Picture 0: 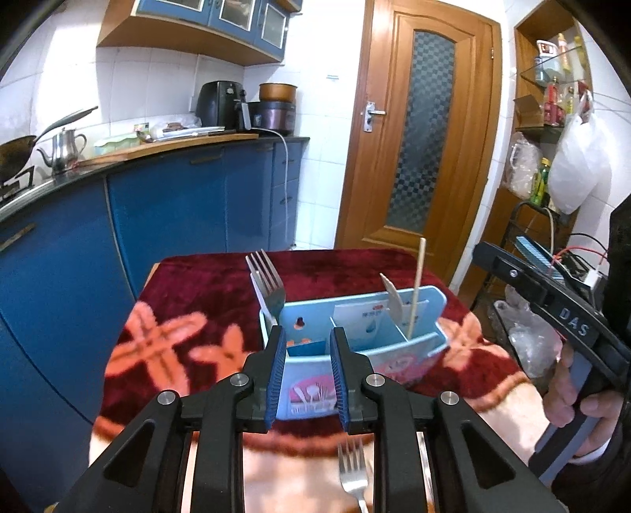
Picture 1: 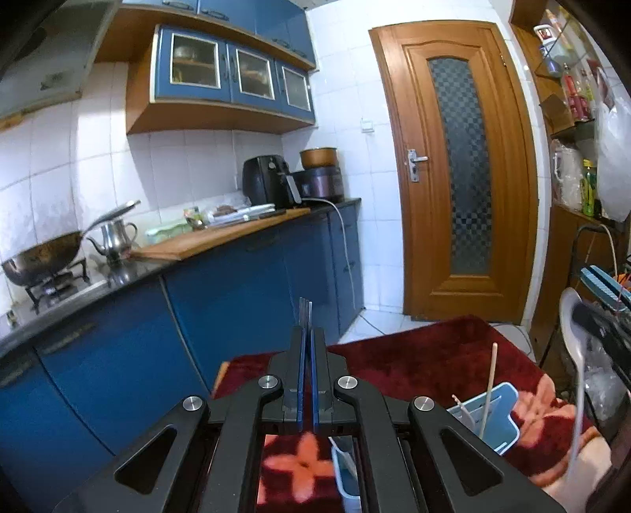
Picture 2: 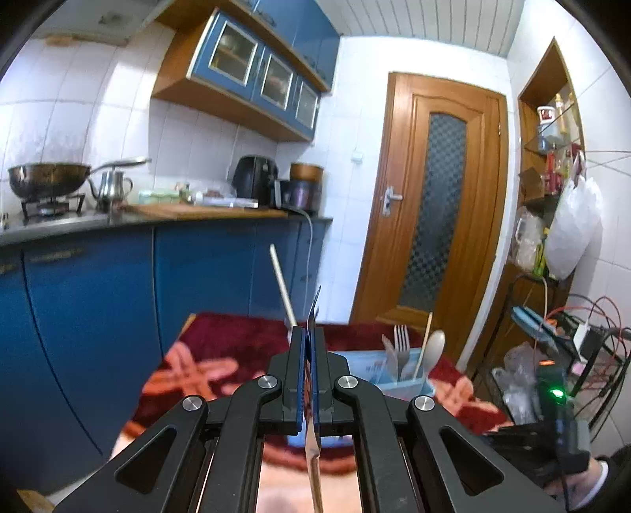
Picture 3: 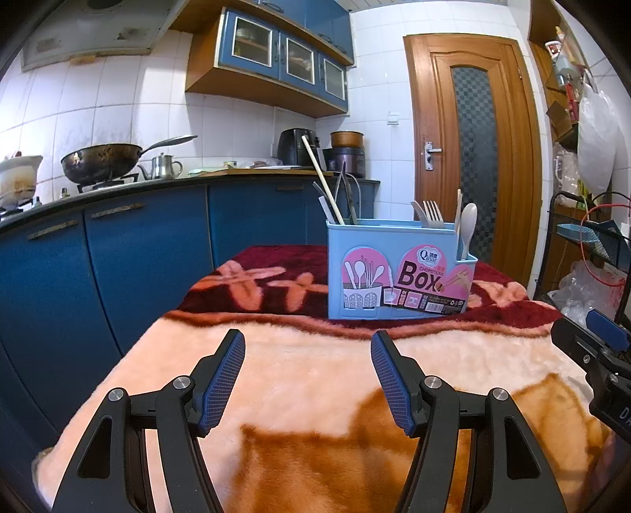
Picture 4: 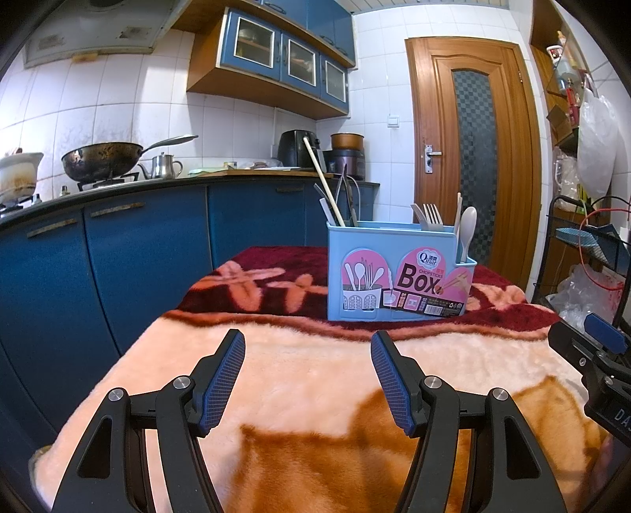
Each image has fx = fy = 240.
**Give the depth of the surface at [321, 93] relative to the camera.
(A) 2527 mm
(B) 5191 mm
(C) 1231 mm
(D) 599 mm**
C

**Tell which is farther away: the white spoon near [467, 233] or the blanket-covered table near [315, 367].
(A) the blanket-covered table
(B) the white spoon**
B

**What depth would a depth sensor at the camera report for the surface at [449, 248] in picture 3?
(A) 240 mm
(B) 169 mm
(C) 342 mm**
A

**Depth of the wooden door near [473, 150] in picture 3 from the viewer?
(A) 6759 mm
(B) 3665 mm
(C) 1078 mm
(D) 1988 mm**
C

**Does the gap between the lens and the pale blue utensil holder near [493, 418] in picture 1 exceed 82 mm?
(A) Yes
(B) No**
A

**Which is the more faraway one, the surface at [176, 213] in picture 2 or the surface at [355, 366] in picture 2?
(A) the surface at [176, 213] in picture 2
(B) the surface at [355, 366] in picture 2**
A

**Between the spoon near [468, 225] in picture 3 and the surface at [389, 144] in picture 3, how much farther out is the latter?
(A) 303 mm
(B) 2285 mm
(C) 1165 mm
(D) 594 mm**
C

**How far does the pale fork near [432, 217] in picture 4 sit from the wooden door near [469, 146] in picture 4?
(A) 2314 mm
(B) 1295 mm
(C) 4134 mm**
B

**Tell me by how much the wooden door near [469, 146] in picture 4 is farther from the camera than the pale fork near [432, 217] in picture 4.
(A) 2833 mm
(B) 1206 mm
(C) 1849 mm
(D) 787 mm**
D

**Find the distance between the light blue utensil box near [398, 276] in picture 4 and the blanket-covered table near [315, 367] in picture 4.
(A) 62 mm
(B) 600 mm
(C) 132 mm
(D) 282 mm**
C

